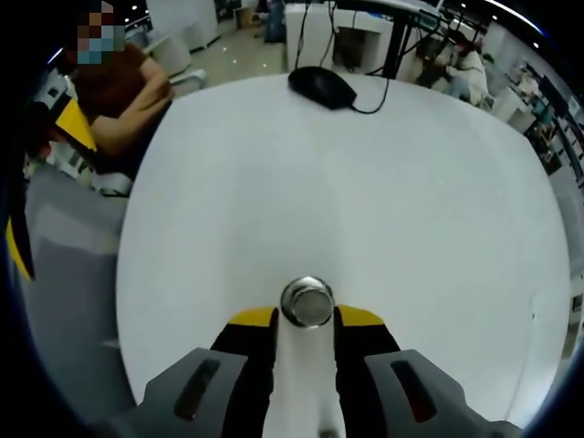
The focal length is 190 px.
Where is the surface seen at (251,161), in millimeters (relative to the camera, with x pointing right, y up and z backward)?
(-49, 63, -189)

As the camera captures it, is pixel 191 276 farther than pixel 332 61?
No

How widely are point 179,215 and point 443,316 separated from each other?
27.4 centimetres

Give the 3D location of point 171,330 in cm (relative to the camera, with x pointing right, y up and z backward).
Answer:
(-11.7, -9.9, -12.7)

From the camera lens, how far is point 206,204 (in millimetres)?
172

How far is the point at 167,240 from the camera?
15.9 cm

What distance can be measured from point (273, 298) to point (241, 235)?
0.059 m

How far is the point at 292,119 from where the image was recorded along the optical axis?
0.213 metres

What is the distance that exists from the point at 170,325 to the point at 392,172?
26.7 centimetres

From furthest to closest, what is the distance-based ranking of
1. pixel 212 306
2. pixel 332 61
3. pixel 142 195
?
pixel 332 61 > pixel 142 195 > pixel 212 306

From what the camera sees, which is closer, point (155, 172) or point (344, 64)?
point (155, 172)

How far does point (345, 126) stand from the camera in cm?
20.8

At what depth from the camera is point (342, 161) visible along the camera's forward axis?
0.614 feet

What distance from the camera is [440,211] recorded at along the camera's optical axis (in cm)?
16.5

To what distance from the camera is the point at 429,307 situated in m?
0.131

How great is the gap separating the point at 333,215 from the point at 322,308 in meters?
0.079

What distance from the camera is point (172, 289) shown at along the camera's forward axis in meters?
0.142

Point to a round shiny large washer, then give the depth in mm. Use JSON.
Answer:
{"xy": [307, 302], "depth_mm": 126}
